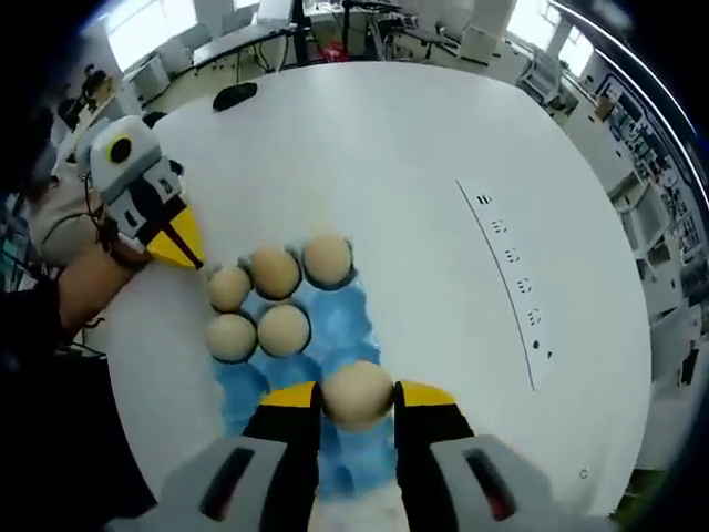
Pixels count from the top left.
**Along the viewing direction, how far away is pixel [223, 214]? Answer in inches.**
9.9 inches

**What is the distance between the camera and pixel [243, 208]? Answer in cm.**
25.6 centimetres

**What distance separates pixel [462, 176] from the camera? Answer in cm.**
29.3 centimetres

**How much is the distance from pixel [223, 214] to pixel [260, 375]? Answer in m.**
0.200 metres

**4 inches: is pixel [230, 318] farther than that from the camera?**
yes

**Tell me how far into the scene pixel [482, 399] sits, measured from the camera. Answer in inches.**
7.9 inches

